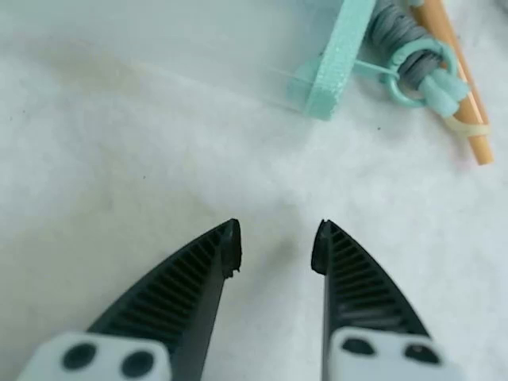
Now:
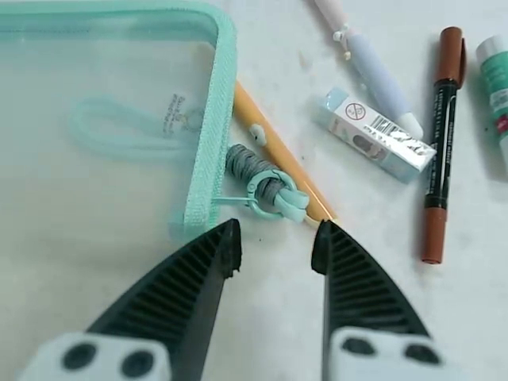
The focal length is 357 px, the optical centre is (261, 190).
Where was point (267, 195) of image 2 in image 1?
[415, 73]
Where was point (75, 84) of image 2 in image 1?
out of view
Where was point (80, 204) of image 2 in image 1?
[171, 32]
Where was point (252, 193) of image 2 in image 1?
[396, 65]
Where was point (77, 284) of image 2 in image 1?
[160, 127]
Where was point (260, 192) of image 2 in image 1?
[406, 67]
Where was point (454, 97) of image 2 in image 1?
out of view
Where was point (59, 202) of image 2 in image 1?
[147, 23]
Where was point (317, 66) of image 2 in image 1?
out of view
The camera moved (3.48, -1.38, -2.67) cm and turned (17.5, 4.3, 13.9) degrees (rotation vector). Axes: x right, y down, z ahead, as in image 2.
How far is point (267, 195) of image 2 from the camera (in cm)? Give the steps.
Match in image 1: (415, 73)
Lens distortion: small
Corrected for the turn = (415, 73) rotated by (-17.5, -4.3, -13.9) degrees = (359, 159)
Parallax in x = 359 - 267 = 92 px
Pixels from centre = 359 - 261 = 98 px
Depth = (focal length * move right - pixels from centre * move ahead) / parallax = (357 * 3.48 - 98 * (-2.67)) / 92 = (1242.36 - (-261.66)) / 92 = 1504.02 / 92 = 16.3 cm
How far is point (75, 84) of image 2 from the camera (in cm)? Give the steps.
Match in image 1: out of view, so can't triangulate
Estimated depth: about 21.3 cm
